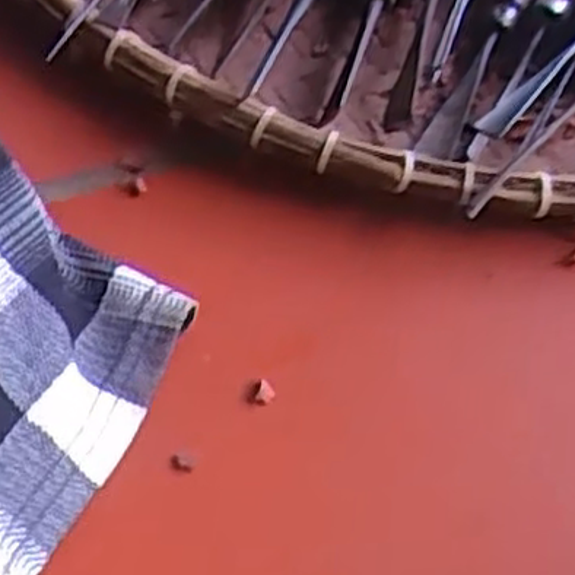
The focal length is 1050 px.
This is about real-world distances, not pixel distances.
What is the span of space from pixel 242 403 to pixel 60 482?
72mm

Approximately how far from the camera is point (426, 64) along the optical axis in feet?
1.318

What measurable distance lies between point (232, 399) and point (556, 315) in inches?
4.56

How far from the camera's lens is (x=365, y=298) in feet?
1.193

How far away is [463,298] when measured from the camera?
36.1 cm

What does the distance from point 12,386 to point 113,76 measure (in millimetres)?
136

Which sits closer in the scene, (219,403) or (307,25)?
(219,403)

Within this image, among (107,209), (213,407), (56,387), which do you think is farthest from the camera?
(107,209)

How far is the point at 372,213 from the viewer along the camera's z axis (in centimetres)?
37.1

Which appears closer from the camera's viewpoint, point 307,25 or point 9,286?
point 9,286

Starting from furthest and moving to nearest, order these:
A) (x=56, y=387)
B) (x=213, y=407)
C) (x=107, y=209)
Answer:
(x=107, y=209), (x=213, y=407), (x=56, y=387)

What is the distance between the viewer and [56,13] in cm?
39.6

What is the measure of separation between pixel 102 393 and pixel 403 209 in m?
0.122

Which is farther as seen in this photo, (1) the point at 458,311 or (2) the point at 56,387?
(1) the point at 458,311

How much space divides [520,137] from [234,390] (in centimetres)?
14.4

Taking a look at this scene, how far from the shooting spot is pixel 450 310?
14.18 inches

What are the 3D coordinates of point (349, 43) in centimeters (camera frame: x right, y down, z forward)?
(2.4, -9.5, 40.6)

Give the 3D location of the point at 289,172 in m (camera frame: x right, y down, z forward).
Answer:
(0.001, -0.041, 0.375)

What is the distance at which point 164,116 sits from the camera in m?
0.389

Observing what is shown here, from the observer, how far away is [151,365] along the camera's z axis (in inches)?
13.32

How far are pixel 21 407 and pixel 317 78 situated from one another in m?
0.175

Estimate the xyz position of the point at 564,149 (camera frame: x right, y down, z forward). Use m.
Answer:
(0.104, -0.052, 0.391)

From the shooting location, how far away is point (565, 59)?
14.83 inches
